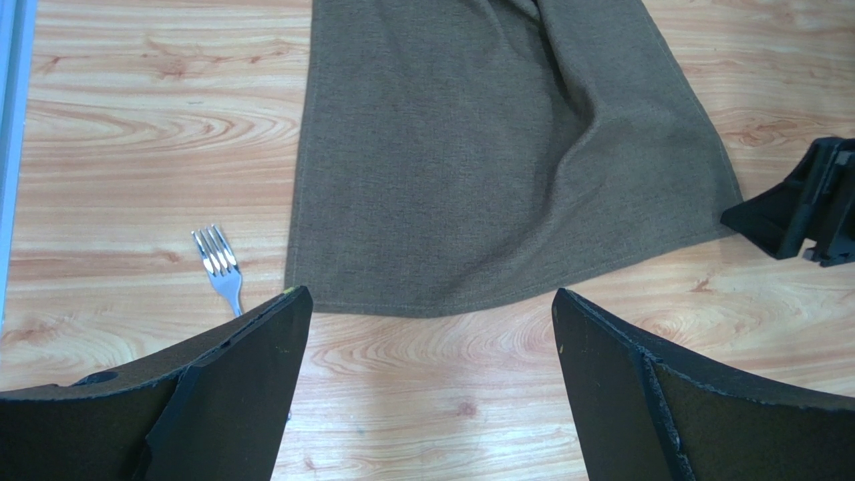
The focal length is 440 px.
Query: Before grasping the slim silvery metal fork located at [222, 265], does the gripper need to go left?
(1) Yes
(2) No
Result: 1
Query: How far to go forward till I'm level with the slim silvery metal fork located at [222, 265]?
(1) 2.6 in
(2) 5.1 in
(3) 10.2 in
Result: 2
